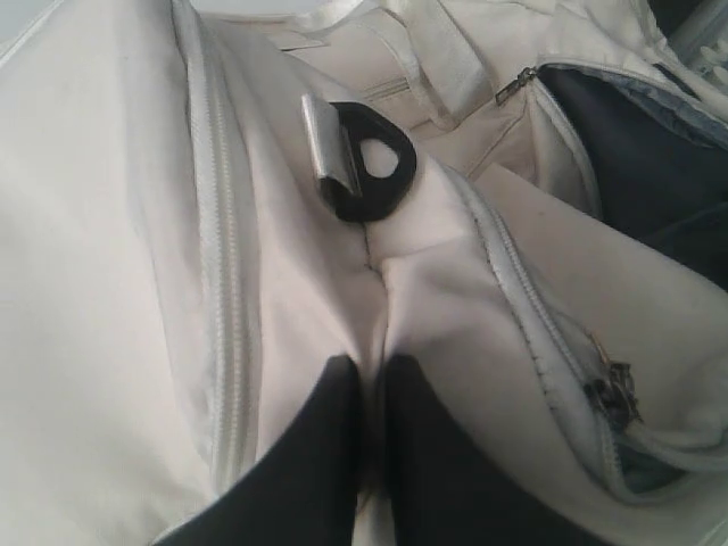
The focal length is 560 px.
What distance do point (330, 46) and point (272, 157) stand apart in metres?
0.326

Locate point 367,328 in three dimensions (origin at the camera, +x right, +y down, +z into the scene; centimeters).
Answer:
(0.2, 1.7, 11.6)

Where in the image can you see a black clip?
[367,171]

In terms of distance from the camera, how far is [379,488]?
0.102 metres

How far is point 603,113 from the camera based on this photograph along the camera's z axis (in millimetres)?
367

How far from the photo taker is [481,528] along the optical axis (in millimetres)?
61

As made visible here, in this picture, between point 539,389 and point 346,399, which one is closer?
point 346,399

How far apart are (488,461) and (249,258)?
0.065 metres

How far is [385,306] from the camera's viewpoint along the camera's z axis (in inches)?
4.98

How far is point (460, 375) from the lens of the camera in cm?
11.8

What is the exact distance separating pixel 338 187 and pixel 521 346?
5.6 centimetres

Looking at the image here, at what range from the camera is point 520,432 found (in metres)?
0.117

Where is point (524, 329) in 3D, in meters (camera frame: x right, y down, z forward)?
(0.037, 0.018, 0.126)

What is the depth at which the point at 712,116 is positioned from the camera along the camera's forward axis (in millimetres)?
322

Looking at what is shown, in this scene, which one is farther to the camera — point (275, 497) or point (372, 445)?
point (372, 445)

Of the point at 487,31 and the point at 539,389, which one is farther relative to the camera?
the point at 487,31

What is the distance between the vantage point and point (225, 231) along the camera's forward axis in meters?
0.118

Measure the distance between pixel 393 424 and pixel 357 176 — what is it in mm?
69
